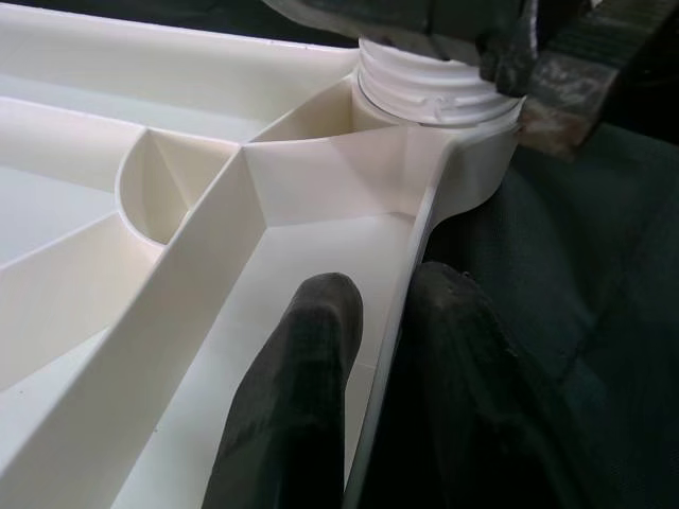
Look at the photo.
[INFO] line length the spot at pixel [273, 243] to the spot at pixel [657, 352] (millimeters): 137
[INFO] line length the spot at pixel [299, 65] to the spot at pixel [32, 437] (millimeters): 175
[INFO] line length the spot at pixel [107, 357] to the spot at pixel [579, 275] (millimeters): 154
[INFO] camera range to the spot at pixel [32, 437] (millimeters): 86
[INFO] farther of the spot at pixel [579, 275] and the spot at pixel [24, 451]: spot at pixel [579, 275]
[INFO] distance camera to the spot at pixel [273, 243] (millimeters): 170
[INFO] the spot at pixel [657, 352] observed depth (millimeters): 135
